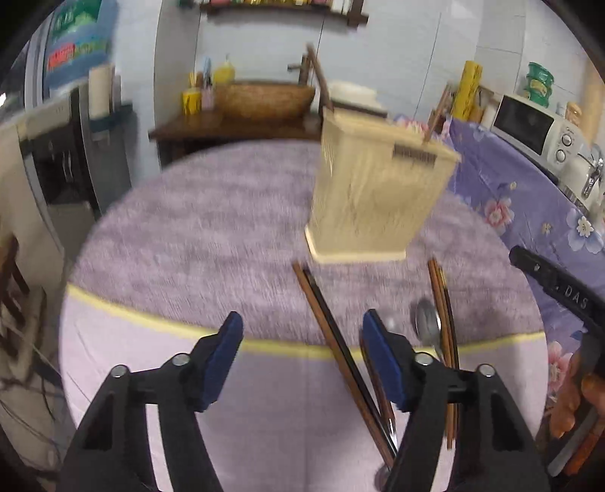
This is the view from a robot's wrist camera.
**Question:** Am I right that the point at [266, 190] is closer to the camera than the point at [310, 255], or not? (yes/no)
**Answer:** No.

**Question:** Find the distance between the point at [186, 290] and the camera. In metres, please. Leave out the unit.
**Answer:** 0.215

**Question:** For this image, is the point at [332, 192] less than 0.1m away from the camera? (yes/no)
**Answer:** No.

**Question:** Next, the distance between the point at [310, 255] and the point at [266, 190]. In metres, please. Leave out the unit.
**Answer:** 0.154

